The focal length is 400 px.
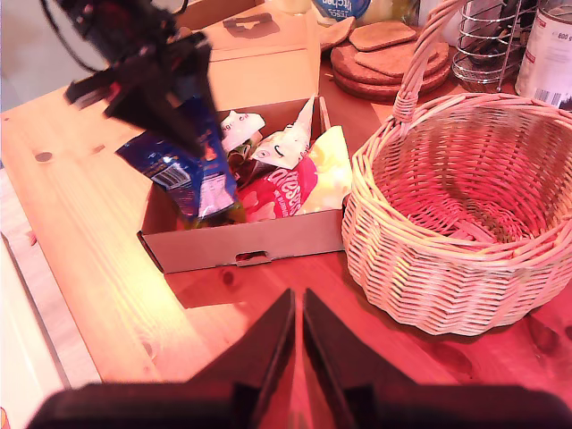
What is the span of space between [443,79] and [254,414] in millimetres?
633

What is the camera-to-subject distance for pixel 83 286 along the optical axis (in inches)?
17.13

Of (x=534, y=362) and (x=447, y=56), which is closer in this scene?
(x=534, y=362)

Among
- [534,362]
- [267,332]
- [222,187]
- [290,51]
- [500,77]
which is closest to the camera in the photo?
[267,332]

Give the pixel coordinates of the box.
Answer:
(246, 244)

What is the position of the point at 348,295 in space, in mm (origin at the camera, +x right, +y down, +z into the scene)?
(54, 75, 387)

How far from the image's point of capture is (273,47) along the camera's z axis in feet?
2.207

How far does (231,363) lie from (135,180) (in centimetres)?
51.3

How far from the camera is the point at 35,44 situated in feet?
5.564

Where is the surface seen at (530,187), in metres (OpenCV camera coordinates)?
(0.216, -0.027, 0.368)

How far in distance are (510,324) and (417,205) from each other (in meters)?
0.139

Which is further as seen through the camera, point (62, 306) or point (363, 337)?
point (62, 306)

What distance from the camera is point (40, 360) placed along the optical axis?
0.374m

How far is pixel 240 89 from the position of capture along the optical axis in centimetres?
58.7

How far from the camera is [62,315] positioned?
413mm

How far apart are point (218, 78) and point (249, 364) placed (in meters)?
0.600

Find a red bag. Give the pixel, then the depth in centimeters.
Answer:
[281,190], 42.4 centimeters

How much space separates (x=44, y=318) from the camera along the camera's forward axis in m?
0.413

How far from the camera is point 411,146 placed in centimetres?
36.9
